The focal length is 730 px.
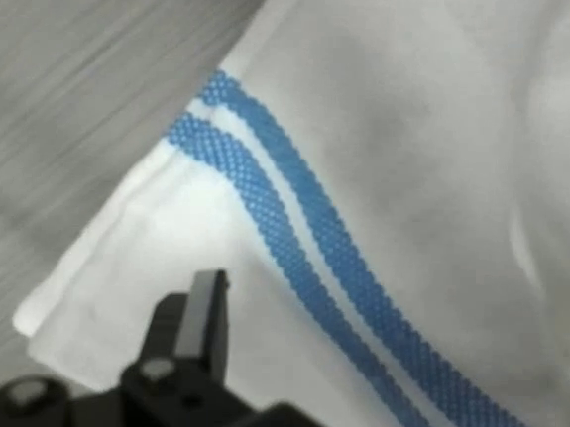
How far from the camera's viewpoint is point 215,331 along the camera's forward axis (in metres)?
0.131

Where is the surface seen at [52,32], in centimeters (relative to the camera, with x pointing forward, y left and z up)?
(17.2, 5.5, 4.3)

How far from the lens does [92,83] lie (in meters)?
0.180

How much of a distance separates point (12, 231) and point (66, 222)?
0.016m

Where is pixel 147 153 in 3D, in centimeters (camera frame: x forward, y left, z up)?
(19.1, 3.6, 1.6)

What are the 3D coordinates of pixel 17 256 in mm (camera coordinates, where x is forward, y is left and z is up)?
(211, 78, -12)

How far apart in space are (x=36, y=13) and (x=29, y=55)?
1.1 centimetres

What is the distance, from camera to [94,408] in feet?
0.365

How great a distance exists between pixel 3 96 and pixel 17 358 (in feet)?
0.308

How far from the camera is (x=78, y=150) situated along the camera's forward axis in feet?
0.627

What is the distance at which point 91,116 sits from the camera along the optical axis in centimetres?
18.5

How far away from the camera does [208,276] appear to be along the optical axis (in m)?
0.149

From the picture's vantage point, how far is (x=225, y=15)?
0.171m

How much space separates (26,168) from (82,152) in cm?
1.6

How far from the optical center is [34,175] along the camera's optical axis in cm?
19.5

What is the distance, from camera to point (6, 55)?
0.577ft
